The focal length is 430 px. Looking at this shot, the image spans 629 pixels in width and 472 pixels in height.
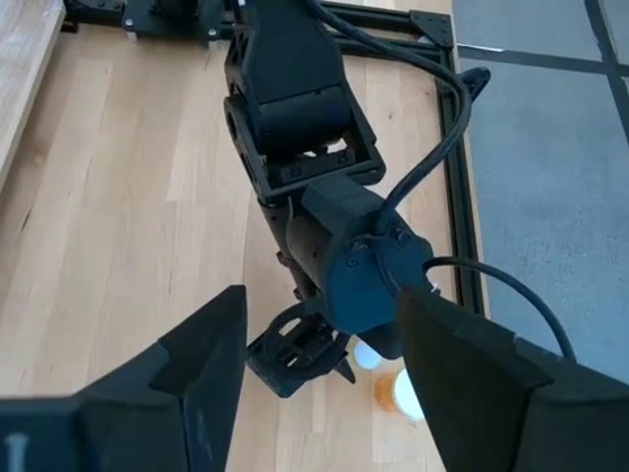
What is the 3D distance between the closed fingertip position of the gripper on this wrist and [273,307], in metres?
0.349

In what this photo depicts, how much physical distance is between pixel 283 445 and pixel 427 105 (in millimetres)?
456

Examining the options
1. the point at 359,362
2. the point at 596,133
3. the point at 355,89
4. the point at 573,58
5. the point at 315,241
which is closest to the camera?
the point at 315,241

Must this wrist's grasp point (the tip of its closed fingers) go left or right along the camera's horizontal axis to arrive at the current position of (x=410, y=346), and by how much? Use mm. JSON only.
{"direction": "right", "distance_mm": 20}

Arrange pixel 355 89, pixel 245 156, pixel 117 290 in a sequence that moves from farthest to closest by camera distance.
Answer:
1. pixel 355 89
2. pixel 117 290
3. pixel 245 156

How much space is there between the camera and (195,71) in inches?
21.41

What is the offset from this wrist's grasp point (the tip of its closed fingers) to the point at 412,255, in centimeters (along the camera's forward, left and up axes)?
(12.0, -4.9, 0.8)

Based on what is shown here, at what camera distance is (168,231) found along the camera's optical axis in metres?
0.461

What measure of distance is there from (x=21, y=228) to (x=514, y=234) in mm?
1471

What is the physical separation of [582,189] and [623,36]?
0.909m

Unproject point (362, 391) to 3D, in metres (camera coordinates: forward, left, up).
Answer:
(0.438, -0.048, -0.158)

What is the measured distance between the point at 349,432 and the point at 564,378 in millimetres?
394

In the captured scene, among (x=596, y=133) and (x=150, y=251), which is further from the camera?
(x=596, y=133)

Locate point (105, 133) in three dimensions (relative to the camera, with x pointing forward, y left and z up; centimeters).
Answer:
(49.0, 25.1, 12.3)

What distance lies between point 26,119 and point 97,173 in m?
0.093

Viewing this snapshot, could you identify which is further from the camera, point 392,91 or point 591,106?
point 591,106

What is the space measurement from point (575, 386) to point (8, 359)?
474 millimetres

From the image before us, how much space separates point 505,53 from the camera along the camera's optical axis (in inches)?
72.28

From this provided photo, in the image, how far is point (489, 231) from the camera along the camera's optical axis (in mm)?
1497

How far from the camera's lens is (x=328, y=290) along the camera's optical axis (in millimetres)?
219

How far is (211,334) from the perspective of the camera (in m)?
0.075

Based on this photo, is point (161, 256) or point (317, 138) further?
point (161, 256)

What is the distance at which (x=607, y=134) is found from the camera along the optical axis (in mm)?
1766

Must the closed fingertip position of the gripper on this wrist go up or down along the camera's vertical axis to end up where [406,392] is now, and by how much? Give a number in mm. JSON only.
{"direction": "down", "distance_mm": 119}

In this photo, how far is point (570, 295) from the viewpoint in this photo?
57.71 inches

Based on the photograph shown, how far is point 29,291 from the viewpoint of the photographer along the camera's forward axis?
41.1cm

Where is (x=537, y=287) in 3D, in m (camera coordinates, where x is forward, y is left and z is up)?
(1.452, -0.731, -0.170)
